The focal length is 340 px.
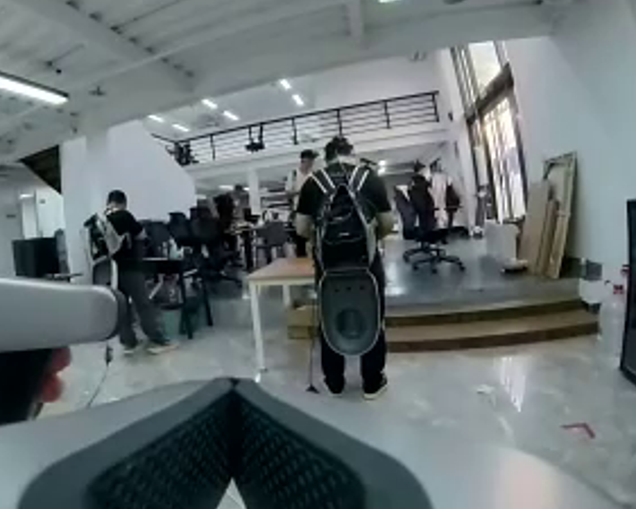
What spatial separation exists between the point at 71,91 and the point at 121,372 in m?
2.918

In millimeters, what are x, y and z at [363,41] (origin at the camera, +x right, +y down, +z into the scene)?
(508, -2042, 2985)

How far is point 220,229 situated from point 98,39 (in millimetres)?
2834

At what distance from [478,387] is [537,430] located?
1.799ft

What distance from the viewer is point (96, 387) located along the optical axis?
2281 millimetres

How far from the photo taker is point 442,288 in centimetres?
364.8

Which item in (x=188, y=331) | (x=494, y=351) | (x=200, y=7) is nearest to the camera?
(x=200, y=7)

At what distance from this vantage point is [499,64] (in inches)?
192.76

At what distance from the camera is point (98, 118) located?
3521 millimetres

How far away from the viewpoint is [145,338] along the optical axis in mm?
3345

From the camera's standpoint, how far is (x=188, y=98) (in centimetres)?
334.1

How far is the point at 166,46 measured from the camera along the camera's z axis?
2.580m

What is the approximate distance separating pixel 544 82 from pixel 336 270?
3.403 meters

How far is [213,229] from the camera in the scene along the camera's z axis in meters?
4.310

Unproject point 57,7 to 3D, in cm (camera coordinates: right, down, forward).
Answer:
(-169.9, -166.1, 151.7)

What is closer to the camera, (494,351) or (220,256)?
(494,351)

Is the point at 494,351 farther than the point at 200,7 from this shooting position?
Yes

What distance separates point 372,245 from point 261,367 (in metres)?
1.433

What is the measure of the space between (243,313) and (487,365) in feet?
8.362

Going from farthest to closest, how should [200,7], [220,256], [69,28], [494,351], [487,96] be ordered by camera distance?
[487,96]
[220,256]
[494,351]
[200,7]
[69,28]

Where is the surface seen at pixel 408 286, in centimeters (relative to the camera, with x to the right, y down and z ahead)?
(101.3, 35.8, 387.1)

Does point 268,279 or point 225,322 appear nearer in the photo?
point 268,279

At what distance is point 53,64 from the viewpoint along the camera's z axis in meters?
2.287
